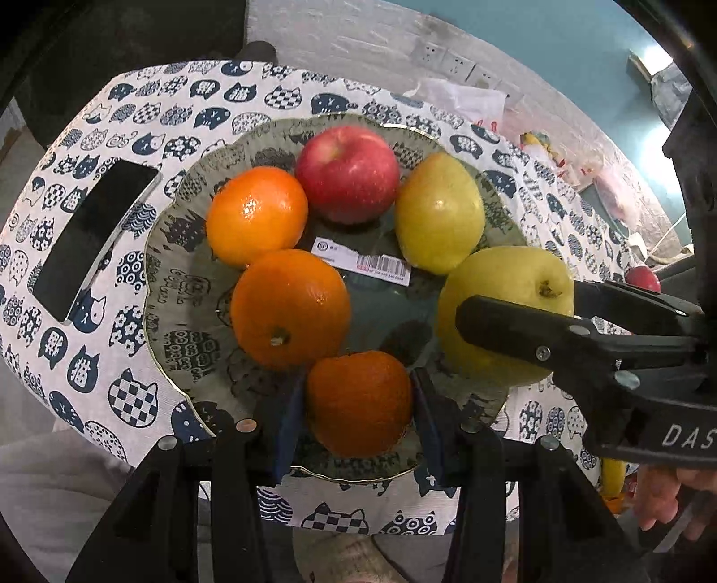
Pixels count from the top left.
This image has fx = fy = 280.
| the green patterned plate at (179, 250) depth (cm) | 16.7 |
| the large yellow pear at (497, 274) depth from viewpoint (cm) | 9.7 |
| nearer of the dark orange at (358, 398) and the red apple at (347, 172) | dark orange |
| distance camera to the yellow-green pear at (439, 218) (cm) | 15.3 |
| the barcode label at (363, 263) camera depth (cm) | 19.7 |
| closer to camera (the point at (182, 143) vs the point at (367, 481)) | point at (367, 481) |
